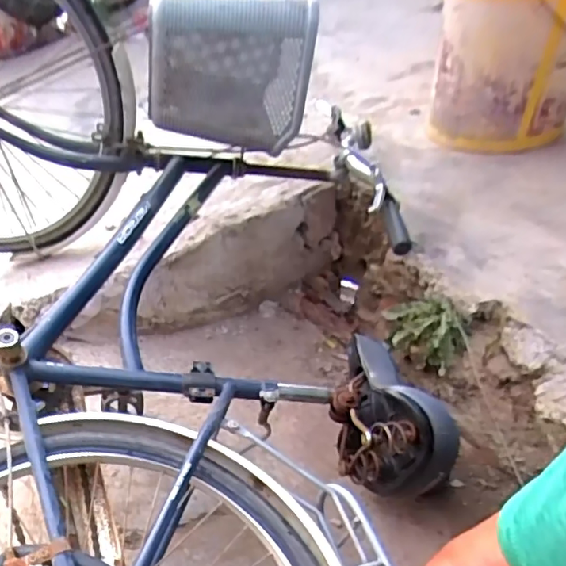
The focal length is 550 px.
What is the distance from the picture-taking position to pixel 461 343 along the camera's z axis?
3.110 feet

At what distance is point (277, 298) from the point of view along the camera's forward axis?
3.995ft

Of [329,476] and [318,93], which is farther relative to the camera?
[318,93]

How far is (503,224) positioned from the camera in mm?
1113

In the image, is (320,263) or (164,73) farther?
(320,263)

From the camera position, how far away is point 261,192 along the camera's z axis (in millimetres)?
1271

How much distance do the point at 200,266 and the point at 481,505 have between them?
2.176 ft

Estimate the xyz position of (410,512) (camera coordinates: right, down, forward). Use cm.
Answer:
(18.7, 34.3, 81.2)

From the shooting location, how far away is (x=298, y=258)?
4.078 ft

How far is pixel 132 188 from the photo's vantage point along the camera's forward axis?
1.149 metres

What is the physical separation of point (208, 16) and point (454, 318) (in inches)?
23.11

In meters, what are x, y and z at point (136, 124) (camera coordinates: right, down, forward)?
(-0.275, -0.278, 1.054)

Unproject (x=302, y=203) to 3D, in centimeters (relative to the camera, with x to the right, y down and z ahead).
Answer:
(2.7, -15.3, 124.3)

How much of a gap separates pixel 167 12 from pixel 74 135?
37.9cm

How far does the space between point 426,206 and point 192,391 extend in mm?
642

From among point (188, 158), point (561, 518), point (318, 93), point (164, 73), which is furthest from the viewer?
point (318, 93)

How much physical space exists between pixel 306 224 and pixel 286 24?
0.408 metres

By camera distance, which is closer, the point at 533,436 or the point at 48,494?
the point at 48,494

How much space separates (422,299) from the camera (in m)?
1.011

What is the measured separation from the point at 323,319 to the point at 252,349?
6.68 inches

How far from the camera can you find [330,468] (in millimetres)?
895

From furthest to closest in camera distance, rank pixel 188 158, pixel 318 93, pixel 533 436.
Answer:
pixel 318 93 > pixel 188 158 > pixel 533 436

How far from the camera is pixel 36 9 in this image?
247.0 cm
